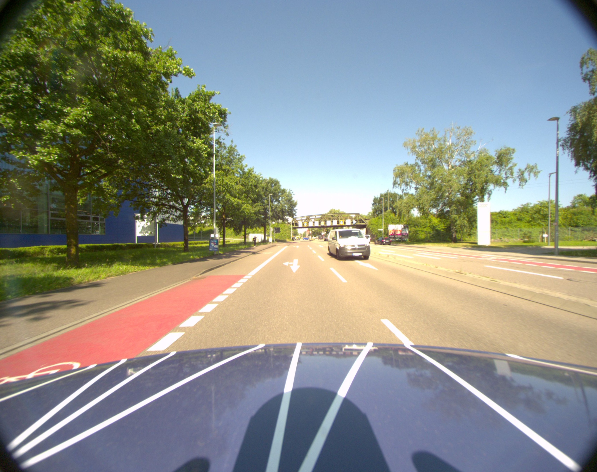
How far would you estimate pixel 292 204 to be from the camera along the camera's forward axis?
4793cm

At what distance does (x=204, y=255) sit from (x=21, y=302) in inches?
424

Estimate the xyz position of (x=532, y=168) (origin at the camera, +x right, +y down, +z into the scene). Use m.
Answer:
(28.21, -8.46, 25.37)

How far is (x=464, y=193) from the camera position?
98.6 ft

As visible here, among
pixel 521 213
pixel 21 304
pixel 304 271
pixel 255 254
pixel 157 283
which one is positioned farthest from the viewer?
pixel 521 213

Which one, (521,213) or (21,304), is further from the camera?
(521,213)

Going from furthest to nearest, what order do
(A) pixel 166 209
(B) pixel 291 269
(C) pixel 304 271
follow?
(A) pixel 166 209 → (B) pixel 291 269 → (C) pixel 304 271

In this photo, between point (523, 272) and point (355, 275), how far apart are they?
7.03 meters

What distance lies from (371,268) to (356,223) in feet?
178

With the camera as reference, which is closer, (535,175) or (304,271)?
(304,271)

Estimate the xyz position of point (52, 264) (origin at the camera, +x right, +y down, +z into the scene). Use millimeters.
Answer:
(-14140, 1478, 12007)

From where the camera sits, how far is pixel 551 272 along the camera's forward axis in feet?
29.2

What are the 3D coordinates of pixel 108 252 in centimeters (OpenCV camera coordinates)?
(-1598, 116, 1751)

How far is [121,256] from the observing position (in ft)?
53.5

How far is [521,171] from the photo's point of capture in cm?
2676

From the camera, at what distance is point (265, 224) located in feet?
149

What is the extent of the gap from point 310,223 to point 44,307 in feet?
220

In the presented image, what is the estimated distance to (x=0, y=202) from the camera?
1140 centimetres

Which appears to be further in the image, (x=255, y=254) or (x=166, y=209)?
(x=166, y=209)

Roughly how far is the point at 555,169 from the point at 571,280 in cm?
1404

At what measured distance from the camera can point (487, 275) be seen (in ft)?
26.4

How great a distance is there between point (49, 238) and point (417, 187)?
51783mm

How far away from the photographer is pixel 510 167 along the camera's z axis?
2641cm
